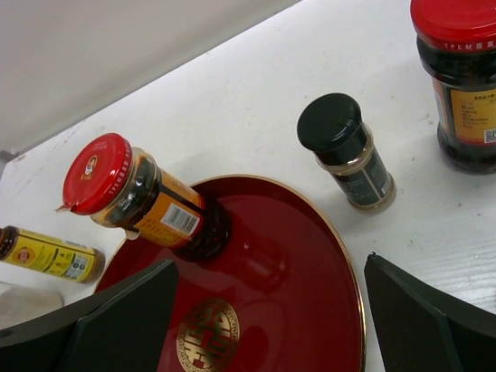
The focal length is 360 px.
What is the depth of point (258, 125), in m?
0.40
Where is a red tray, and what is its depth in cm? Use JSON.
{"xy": [263, 352], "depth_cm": 28.6}
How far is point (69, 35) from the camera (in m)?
0.51
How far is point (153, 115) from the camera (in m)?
0.51
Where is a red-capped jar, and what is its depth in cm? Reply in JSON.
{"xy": [116, 185], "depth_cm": 24.2}
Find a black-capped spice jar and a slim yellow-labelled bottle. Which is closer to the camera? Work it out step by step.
Black-capped spice jar: at (331, 129), depth ≈ 21.0 cm
Slim yellow-labelled bottle: at (52, 256), depth ≈ 38.1 cm
Comparison: 21.0 < 38.1
Closer to the camera: black-capped spice jar
